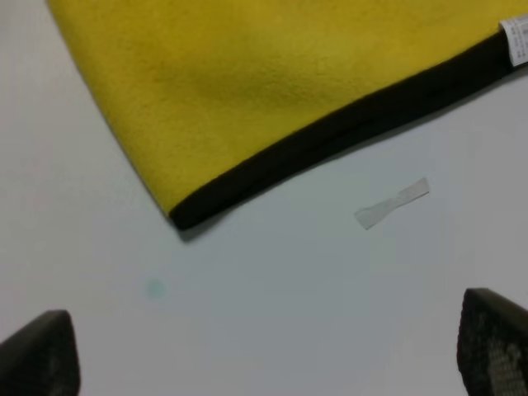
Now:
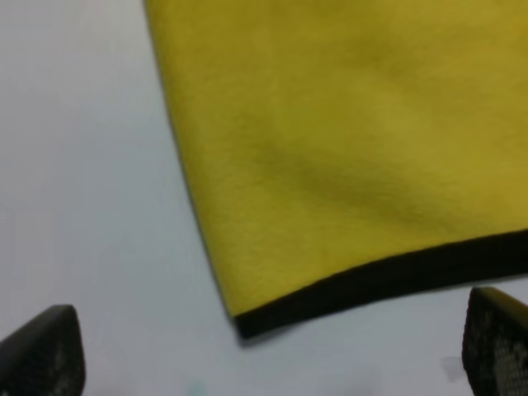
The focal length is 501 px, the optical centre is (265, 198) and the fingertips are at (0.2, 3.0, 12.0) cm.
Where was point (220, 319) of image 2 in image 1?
[161, 223]
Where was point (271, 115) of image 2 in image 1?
[157, 37]
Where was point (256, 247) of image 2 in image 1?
[172, 151]
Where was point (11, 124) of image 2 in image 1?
out of view
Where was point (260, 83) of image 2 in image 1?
[141, 12]
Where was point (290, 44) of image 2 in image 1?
out of view
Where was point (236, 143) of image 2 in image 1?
[134, 69]
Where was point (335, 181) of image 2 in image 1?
[224, 81]
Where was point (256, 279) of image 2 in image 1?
[177, 176]
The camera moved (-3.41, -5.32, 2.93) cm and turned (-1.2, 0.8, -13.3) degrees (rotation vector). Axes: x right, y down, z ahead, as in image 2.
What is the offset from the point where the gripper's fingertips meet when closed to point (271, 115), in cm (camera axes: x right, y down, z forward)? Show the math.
Match in image 1: (157, 37)
Lens distortion: small
Corrected for the turn = (157, 37) rotated by (1.2, -0.8, 13.3) degrees = (191, 3)
Disparity in y = 3 - 115 = -112 px
Pixels from centre = 3 - 198 = -195 px
Depth = (focal length * move down - pixels from centre * move ahead) / disparity = (501 * (-5.32) - (-195) * 2.93) / (-112) = (-2665.32 - (-571.35)) / (-112) = -2093.97 / (-112) = 18.7 cm
Right of the camera = (x - centre x) * depth / focal length = (271 - 265) * 18.7 / 501 = 0.2 cm
Down from the camera = (y - centre y) * depth / focal length = (115 - 198) * 18.7 / 501 = -3.1 cm
Offset = (right, down, depth) - fingertips = (0.2, -3.1, 18.7) - (0.2, 3.0, 12.0) = (0.0, -6.1, 6.7) cm
Would closing now pinch that exact spot? no
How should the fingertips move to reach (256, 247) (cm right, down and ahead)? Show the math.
Match in image 1: (172, 151)
Lens distortion: small
Corrected for the turn = (172, 151) rotated by (1.2, -0.8, 13.3) degrees = (179, 119)
Disparity in y = 119 - 247 = -128 px
Pixels from centre = 119 - 198 = -79 px
Depth = (focal length * move down - pixels from centre * move ahead) / disparity = (501 * (-5.32) - (-79) * 2.93) / (-128) = (-2665.32 - (-231.47)) / (-128) = -2433.85 / (-128) = 19.0 cm
Right of the camera = (x - centre x) * depth / focal length = (256 - 265) * 19.0 / 501 = -0.3 cm
Down from the camera = (y - centre y) * depth / focal length = (247 - 198) * 19.0 / 501 = 1.9 cm
Offset = (right, down, depth) - fingertips = (-0.3, 1.9, 19.0) - (0.2, 3.0, 12.0) = (-0.5, -1.1, 7.0) cm
Would closing now pinch that exact spot? no
